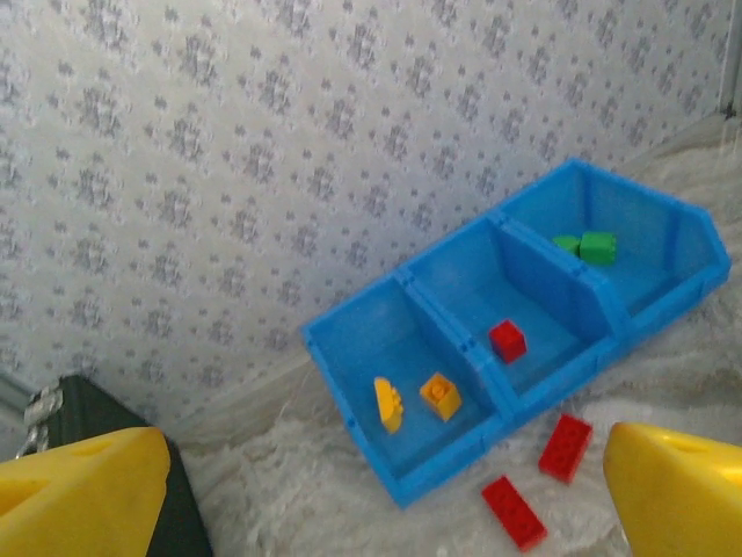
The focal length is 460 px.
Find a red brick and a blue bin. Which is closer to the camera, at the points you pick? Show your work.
Red brick: at (506, 338), depth ≈ 56.3 cm
Blue bin: at (650, 315), depth ≈ 49.8 cm
Compare the depths: 49.8 < 56.3
Closer: blue bin
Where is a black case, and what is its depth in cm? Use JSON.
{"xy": [82, 406], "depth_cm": 49.1}
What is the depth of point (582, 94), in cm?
68.8
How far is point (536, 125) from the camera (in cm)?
68.6
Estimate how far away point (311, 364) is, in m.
0.704
